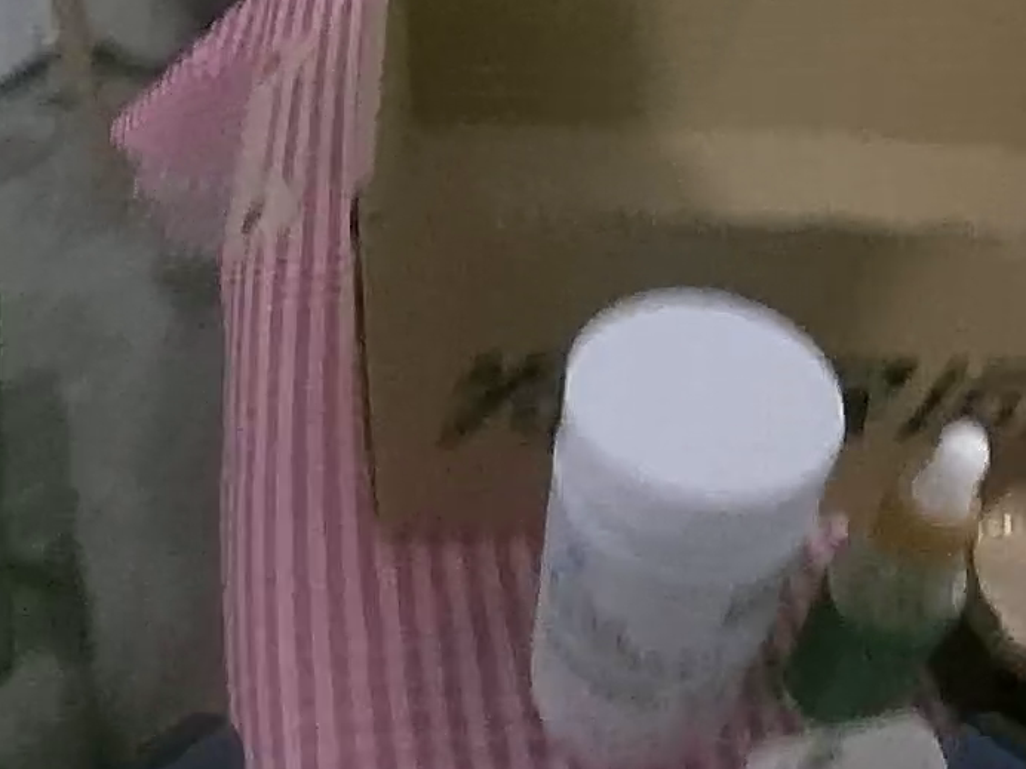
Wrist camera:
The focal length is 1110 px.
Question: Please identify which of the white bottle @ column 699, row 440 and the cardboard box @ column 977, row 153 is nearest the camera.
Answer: The white bottle

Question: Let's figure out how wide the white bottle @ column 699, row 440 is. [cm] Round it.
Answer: 5 cm

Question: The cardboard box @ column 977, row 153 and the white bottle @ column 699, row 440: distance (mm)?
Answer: 346 mm

